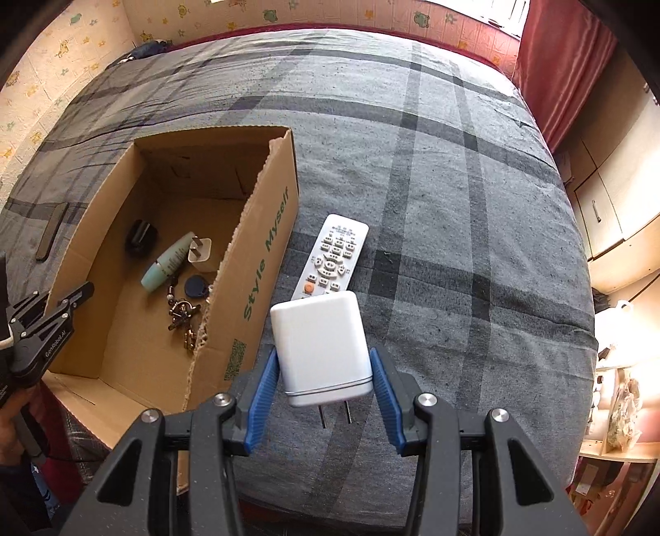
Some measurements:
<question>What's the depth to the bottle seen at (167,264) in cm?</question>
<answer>around 24.5 cm</answer>
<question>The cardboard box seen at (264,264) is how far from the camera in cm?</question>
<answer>around 21.1 cm</answer>
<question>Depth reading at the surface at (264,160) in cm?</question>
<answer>around 23.5 cm</answer>
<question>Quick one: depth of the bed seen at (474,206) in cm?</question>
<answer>around 29.1 cm</answer>
